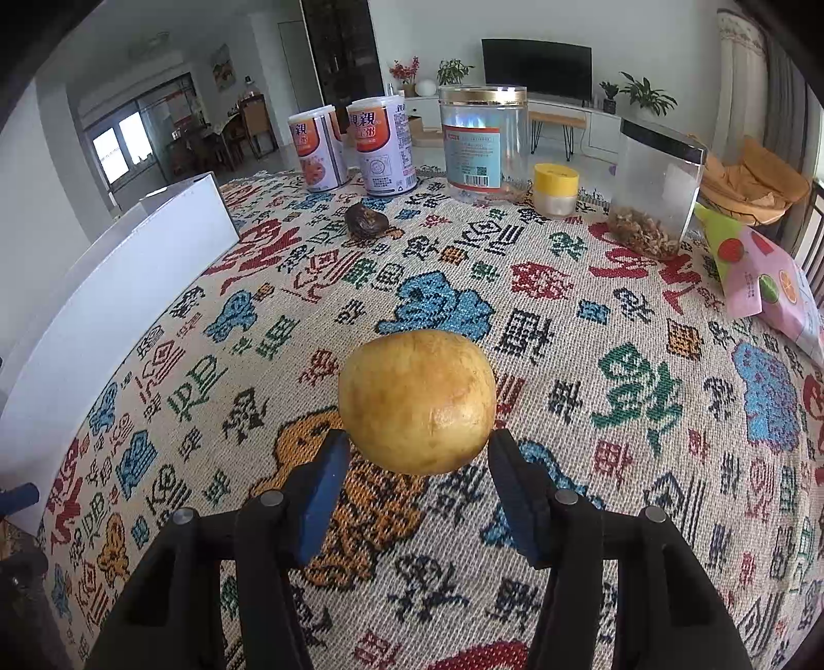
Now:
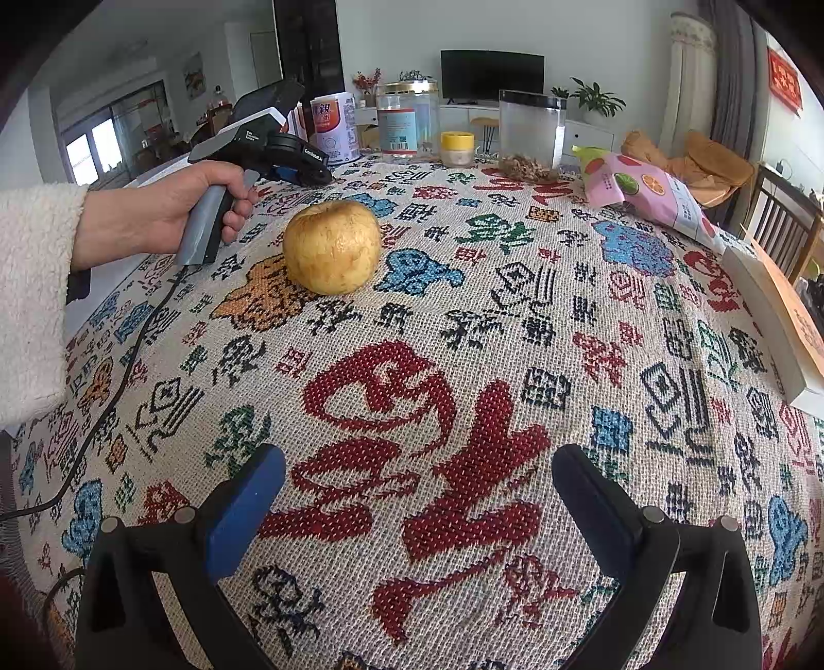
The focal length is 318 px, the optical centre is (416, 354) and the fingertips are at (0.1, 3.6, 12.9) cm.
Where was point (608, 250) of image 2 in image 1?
[750, 417]
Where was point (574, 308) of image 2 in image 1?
[711, 547]
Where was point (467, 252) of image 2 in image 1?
[609, 451]
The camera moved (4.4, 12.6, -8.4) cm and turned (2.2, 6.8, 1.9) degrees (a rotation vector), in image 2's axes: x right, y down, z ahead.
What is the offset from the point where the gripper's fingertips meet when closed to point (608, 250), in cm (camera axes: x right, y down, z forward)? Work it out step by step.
In image 1: (750, 417)
Lens distortion: too large to triangulate
Estimated depth ≈ 22.1 cm
Right of the camera ≈ 16.1 cm
Down from the camera ≈ -8.7 cm
Offset = (right, down, depth) − fingertips = (16.1, -8.7, 22.1) − (0.1, 3.6, 12.9) = (16.0, -12.3, 9.2) cm
Would closing now pinch that exact spot? no
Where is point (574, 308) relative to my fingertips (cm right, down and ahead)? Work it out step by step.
In image 1: (711, 547)
Lens distortion: too large to triangulate
Estimated depth ≈ 18.1 cm
Right of the camera ≈ 9.9 cm
Down from the camera ≈ -2.9 cm
Offset = (right, down, depth) − fingertips = (9.9, -2.9, 18.1) − (0.1, 3.6, 12.9) = (9.8, -6.5, 5.2) cm
Would closing now pinch that exact spot? no
